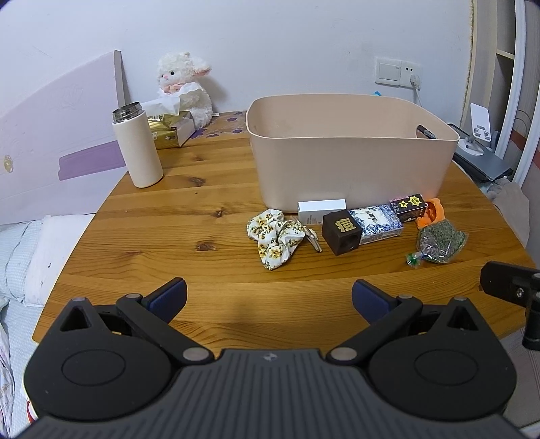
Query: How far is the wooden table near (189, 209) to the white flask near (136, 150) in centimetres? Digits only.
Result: 15.1
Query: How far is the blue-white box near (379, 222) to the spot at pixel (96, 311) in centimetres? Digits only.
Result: 29.2
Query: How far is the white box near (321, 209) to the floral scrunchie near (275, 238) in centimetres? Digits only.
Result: 6.7
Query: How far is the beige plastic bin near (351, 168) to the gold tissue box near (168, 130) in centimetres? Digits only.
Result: 44.5
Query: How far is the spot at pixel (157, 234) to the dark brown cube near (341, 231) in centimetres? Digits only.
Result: 24.4
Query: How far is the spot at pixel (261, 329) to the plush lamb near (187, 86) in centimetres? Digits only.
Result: 59.7
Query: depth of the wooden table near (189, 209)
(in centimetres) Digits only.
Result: 36.7
